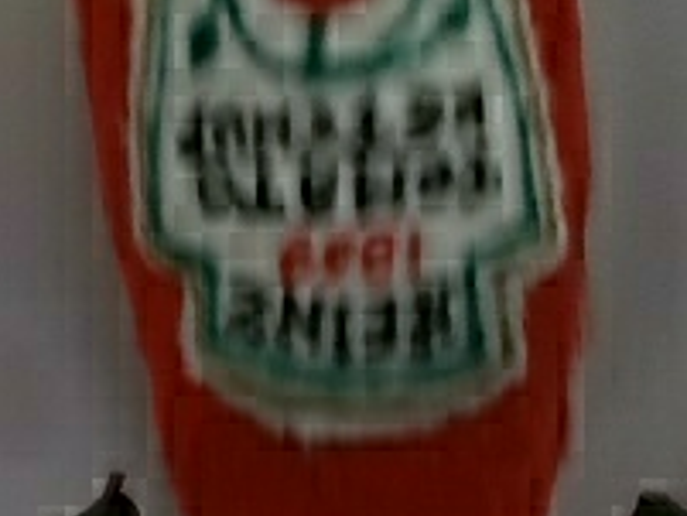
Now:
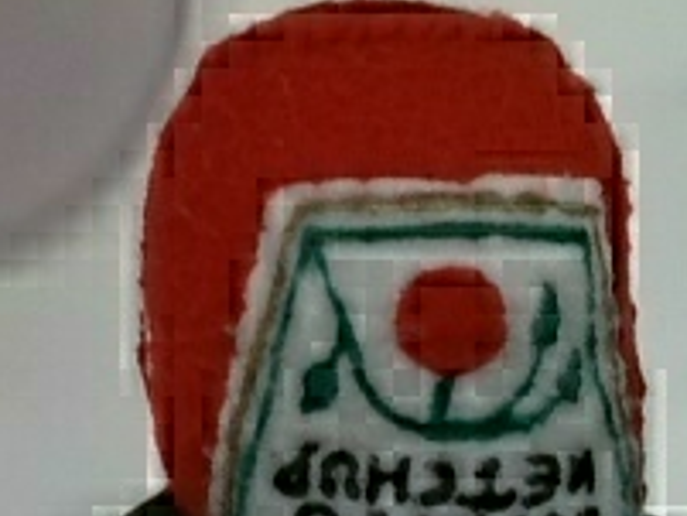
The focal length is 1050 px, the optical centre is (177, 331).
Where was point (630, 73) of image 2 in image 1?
out of view
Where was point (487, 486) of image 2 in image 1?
moved
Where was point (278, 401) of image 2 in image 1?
moved
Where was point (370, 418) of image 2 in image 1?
moved
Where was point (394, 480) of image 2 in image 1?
moved
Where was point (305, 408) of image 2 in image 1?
moved
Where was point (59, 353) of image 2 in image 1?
out of view
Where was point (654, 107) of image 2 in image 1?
out of view
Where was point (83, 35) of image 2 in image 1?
out of view
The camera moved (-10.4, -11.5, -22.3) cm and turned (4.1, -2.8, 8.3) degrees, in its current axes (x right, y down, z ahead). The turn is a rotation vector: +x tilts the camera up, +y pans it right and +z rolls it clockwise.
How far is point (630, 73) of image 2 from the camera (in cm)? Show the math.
Same point in image 1: out of view, so can't triangulate
Depth ~ 39.9 cm
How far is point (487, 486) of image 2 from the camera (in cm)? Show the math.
Same point in image 1: it moved, so can't triangulate
Depth ~ 12.6 cm
